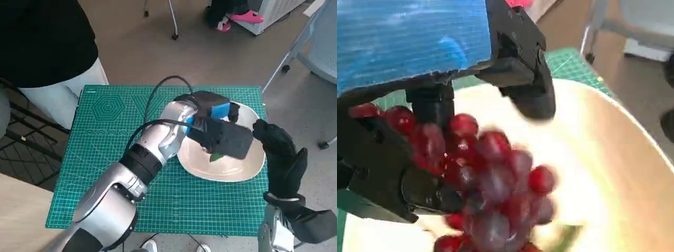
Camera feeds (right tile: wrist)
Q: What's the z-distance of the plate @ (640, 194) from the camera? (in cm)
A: Roughly 23.7 centimetres.
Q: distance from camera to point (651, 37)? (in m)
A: Roughly 0.937 metres.
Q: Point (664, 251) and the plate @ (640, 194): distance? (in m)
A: Roughly 0.044 metres.
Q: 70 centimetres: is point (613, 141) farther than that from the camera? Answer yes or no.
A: No.
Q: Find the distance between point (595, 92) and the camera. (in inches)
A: Roughly 10.7 inches.
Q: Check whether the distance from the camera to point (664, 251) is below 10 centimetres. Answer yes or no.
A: No.
